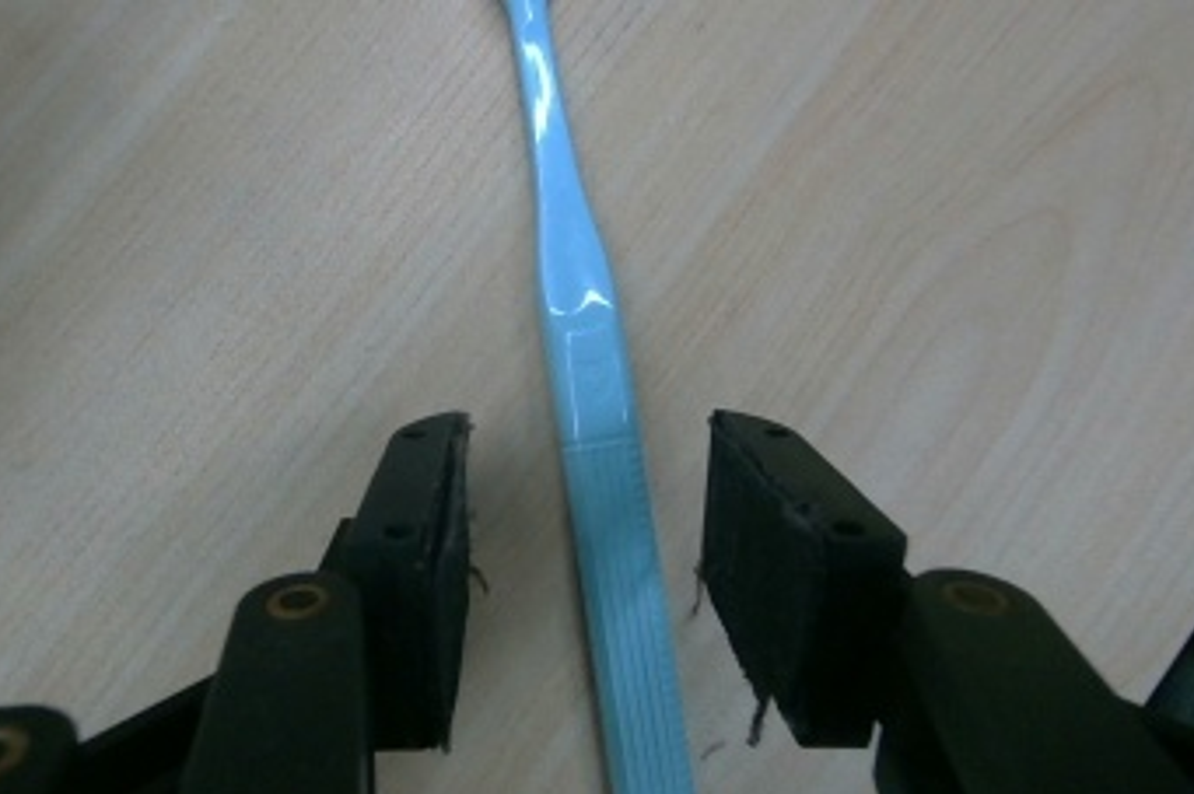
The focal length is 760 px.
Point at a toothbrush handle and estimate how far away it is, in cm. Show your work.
Position in the image: (593, 421)
Edges: (560, 426), (636, 414)
Apparent size = sqrt((636 - 560)^2 + (426 - 414)^2) = 77 px
Actual size: about 1.2 cm
Depth = focal length * actual size / apparent size = 760 * 1.2 / 77 = 11.8 cm
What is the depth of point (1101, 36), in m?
0.132
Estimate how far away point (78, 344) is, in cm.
11.5
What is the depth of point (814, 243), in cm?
12.6
